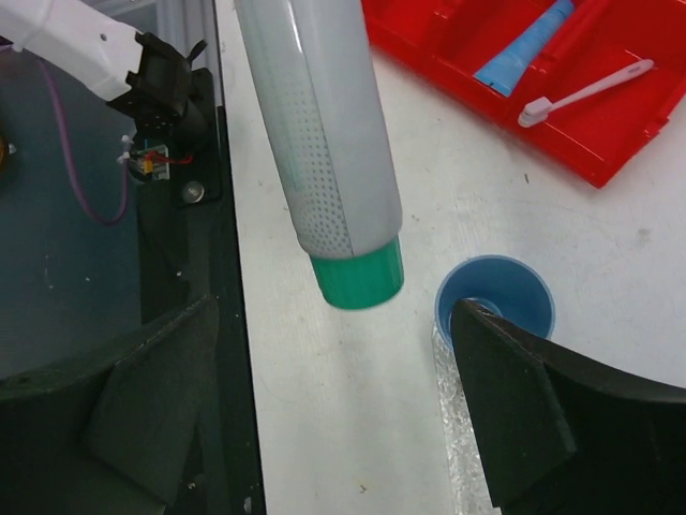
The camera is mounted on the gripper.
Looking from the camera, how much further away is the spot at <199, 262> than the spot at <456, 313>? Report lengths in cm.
~37.7 cm
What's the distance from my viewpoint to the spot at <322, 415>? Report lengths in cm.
~45.3 cm
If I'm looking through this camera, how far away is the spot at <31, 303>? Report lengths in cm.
~56.4 cm
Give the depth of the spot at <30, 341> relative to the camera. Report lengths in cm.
~55.0 cm
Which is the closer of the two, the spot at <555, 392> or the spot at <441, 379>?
the spot at <555, 392>
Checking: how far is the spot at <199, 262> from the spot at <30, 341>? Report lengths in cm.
~25.8 cm
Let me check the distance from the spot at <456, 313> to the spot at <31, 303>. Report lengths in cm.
~62.1 cm
